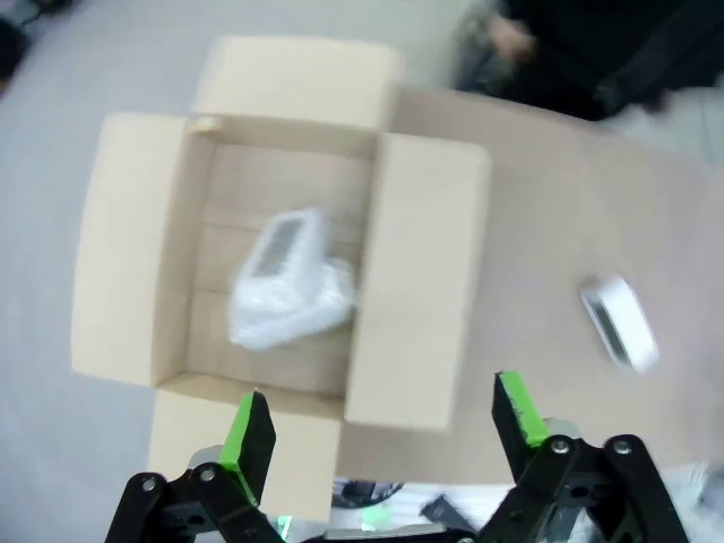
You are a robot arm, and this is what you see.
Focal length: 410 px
- lens-to-spot at pixel (703, 386) distance: 54 cm.
- nearest pick (the spot at pixel (648, 213), the spot at pixel (146, 196)): The spot at pixel (146, 196).
- est. distance the spot at pixel (253, 264) to the spot at pixel (649, 88): 70 cm.
- depth to the spot at pixel (669, 265): 54 cm.
- sensor-to-spot at pixel (699, 169) distance: 54 cm.
- direct distance the spot at pixel (648, 213)–the spot at pixel (669, 265): 9 cm.
